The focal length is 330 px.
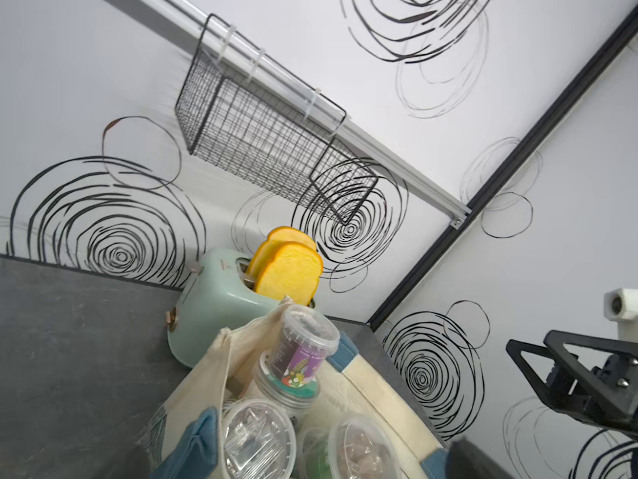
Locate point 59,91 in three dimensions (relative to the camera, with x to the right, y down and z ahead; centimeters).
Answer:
(-34.5, -18.2, 41.8)

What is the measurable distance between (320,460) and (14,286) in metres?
0.455

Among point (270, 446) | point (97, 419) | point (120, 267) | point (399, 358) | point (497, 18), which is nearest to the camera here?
point (270, 446)

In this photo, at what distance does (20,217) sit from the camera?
0.469m

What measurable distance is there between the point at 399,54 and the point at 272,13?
236 mm

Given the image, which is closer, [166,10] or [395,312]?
[166,10]

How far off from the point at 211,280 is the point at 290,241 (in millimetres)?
134

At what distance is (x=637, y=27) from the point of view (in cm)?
76.1

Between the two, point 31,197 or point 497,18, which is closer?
point 31,197

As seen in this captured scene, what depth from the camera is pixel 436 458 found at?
34.9 centimetres

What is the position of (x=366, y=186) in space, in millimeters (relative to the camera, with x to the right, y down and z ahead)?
(103, -109, 753)

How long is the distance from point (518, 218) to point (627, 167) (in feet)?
0.682

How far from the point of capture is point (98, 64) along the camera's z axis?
1.386 feet

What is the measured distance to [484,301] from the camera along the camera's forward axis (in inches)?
34.36

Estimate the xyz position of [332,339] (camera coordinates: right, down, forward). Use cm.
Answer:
(1.3, 9.7, 33.3)

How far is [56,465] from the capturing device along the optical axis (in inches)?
12.05

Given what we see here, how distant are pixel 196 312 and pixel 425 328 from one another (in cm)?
71.7

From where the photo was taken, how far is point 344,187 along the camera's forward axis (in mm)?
728

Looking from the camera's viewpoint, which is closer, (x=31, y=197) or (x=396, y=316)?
(x=31, y=197)

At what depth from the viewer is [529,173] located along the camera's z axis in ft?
2.849

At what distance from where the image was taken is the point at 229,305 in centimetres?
45.1

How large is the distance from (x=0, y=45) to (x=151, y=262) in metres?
0.358

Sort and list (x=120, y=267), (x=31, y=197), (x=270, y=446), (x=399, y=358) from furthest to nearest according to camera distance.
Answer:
(x=399, y=358) → (x=120, y=267) → (x=31, y=197) → (x=270, y=446)
